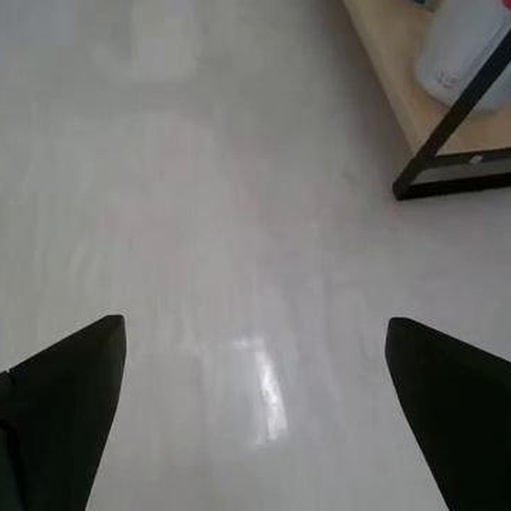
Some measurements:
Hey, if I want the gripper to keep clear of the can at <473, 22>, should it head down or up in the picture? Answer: down
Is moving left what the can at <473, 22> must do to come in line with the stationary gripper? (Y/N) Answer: Y
